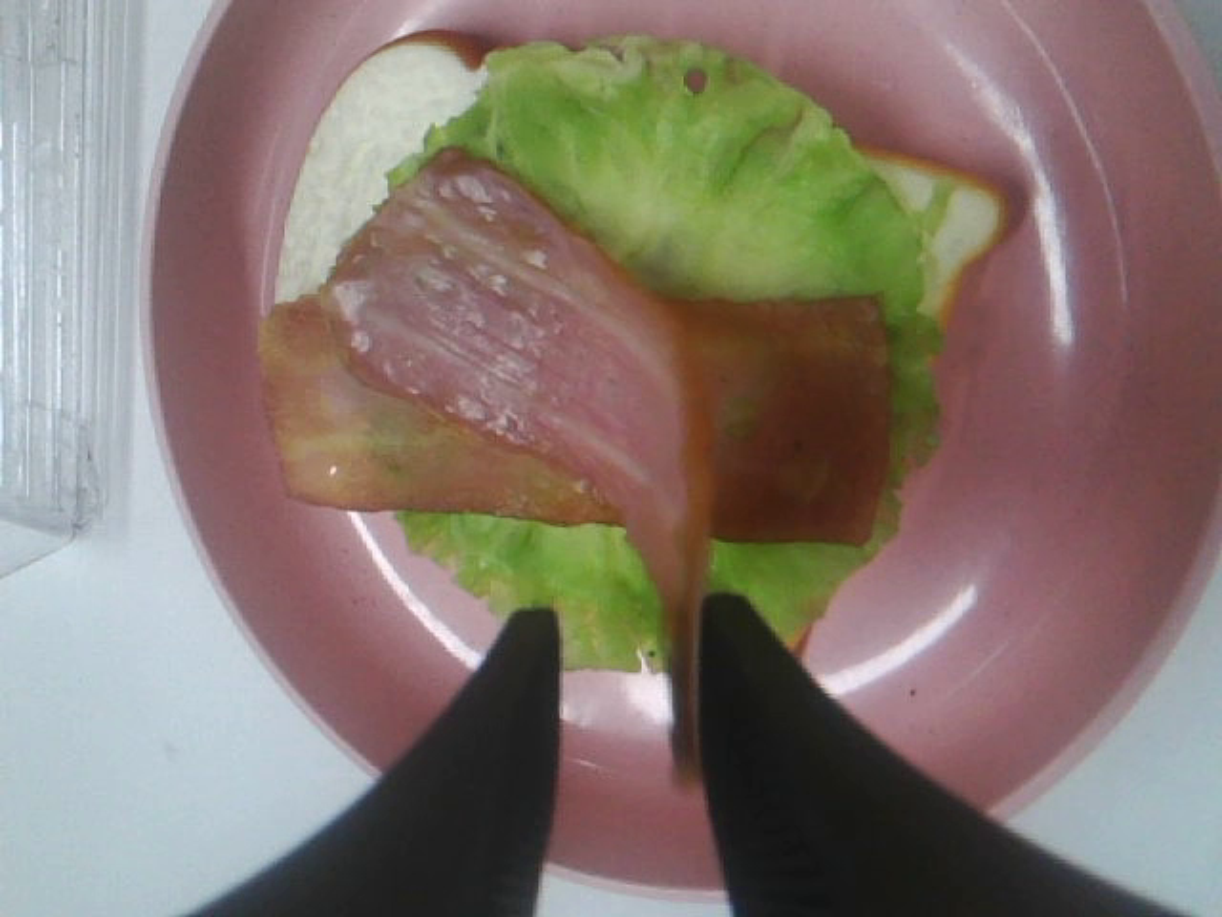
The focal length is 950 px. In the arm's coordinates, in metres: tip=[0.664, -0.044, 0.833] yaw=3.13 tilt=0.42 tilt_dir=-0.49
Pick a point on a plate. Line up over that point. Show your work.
Plate: at (1037, 583)
Where the gripper would land: (716, 550)
Gap right in the picture ≈ 0.053 m
Gap up in the picture ≈ -0.004 m
Picture right, in the arm's axes = (cos(yaw), sin(yaw)) = (cos(3.13), sin(3.13)) = (-1.000, 0.012)
Picture up, in the arm's axes = (-sin(yaw), cos(yaw)) = (-0.012, -1.000)
Move = gap right · picture right + gap up · picture up = 0.053 · (-1.000, 0.012) + (-0.004) · (-0.012, -1.000) = (-0.053, 0.005) m
New position = tip + move = (0.664, -0.044) + (-0.053, 0.005) = (0.611, -0.039) m
Length of the move = √((-0.053)² + 0.005²) = 0.053 m
Already lined up (within 0.02 m)? 0.053 ≥ 0.02, so no
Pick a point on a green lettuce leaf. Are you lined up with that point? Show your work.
Green lettuce leaf: at (697, 167)
Where the gripper would land: (716, 550)
Gap right in the picture ≈ -0.006 m
Gap up in the picture ≈ 0.067 m
Picture right, in the arm's axes = (cos(yaw), sin(yaw)) = (cos(3.13), sin(3.13)) = (-1.000, 0.012)
Picture up, in the arm's axes = (-sin(yaw), cos(yaw)) = (-0.012, -1.000)
Move = gap right · picture right + gap up · picture up = -0.006 · (-1.000, 0.012) + 0.067 · (-0.012, -1.000) = (0.005, -0.067) m
New position = tip + move = (0.664, -0.044) + (0.005, -0.067) = (0.669, -0.111) m
Length of the move = √(0.005² + (-0.067)²) = 0.067 m
Lined up (within 0.02 m)? 0.067 ≥ 0.02, so no
